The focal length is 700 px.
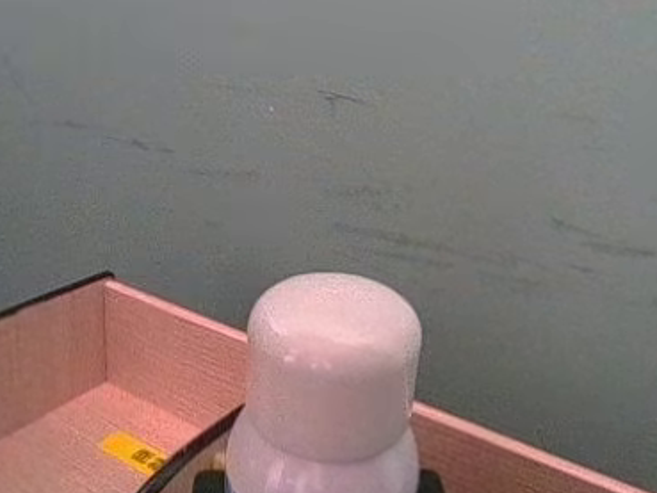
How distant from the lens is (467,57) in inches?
11.38

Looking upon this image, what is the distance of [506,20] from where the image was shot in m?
0.278

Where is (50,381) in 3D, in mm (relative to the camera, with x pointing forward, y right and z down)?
(301, -123, 60)

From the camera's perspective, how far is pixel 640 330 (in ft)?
0.948

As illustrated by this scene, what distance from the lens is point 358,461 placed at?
131 millimetres

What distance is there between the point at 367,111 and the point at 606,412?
16.7 cm

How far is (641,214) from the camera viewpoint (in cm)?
27.6

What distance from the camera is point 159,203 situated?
0.392 m

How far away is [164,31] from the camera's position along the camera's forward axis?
0.355 metres

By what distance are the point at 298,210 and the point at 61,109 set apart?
0.166 meters

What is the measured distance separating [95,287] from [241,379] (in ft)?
0.272

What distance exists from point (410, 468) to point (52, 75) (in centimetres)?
34.7

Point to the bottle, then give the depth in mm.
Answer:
(324,454), 129 mm

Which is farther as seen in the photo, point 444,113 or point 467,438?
point 444,113

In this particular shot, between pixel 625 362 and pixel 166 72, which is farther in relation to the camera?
pixel 166 72

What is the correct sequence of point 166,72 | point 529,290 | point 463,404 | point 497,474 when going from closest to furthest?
point 497,474, point 529,290, point 463,404, point 166,72

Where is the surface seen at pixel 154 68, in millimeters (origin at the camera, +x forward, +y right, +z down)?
(366, -92, -93)

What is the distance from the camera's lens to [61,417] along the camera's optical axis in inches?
11.93
